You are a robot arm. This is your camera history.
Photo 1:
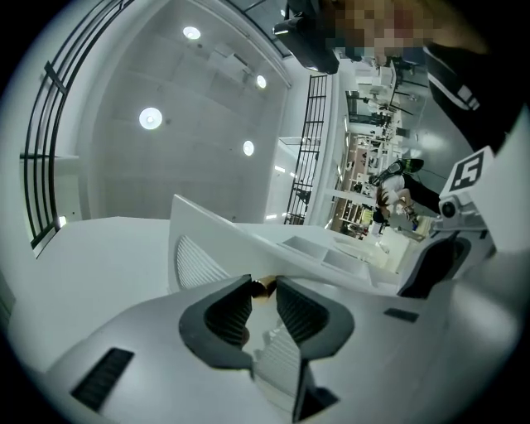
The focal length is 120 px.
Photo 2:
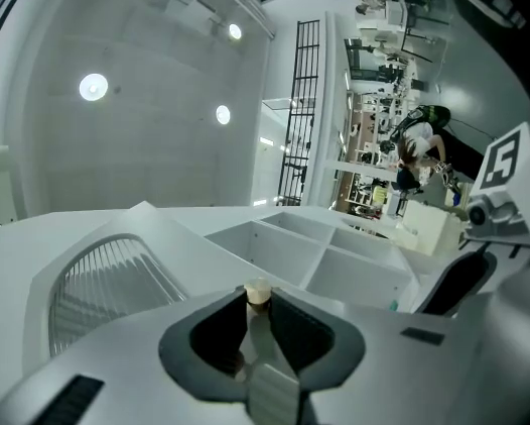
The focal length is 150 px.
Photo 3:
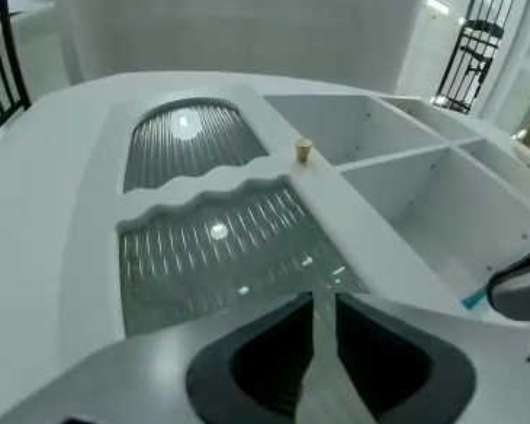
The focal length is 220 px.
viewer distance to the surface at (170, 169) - 0.27 m
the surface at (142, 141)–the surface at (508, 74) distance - 4.99 m
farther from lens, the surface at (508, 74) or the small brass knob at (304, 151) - the surface at (508, 74)
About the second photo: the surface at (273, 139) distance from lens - 6.50 m
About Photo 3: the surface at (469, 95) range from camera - 2.97 m
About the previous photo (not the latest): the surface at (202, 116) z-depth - 4.32 m
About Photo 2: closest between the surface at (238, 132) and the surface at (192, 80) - the surface at (192, 80)
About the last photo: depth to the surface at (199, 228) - 0.22 m
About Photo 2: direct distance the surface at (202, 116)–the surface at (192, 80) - 1.24 m
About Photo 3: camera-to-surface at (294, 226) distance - 0.21 m
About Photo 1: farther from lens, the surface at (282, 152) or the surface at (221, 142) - the surface at (282, 152)
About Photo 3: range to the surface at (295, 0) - 3.25 m
